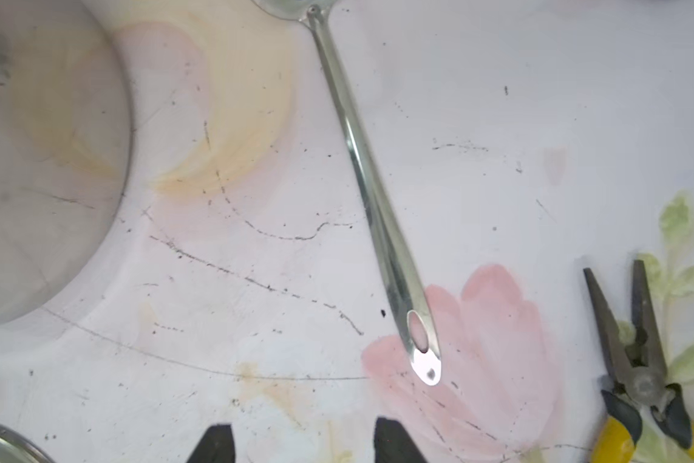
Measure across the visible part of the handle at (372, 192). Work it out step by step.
Real size ≈ 23.1 cm
Opposite edges: (315, 6), (433, 385)
Apparent size = √((433 - 315)² + (385 - 6)²) = 397 px
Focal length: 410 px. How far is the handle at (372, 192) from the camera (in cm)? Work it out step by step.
Depth = focal length · real size / apparent size = 410 · 23.1 / 397 = 23.9 cm
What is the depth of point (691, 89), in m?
0.226
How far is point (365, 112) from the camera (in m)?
0.258
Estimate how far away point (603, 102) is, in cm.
23.4
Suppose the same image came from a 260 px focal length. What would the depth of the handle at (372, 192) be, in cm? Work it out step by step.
Depth = focal length · real size / apparent size = 260 · 23.1 / 397 = 15.1 cm
